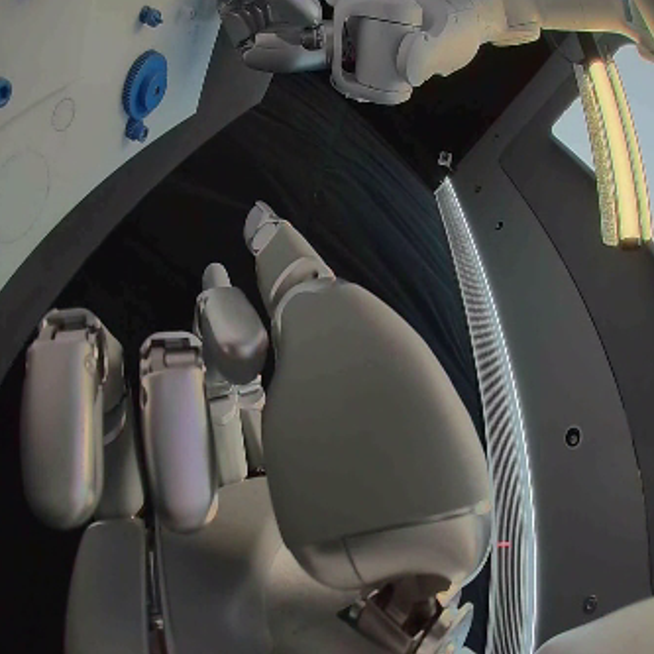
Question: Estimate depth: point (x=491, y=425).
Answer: 1361 millimetres from the camera.

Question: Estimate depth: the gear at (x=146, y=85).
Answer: 173 millimetres from the camera.

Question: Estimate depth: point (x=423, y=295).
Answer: 1452 millimetres from the camera.

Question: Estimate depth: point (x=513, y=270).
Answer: 1679 millimetres from the camera.

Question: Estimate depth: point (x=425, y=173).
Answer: 2824 millimetres from the camera.

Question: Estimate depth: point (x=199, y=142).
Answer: 436 millimetres from the camera.

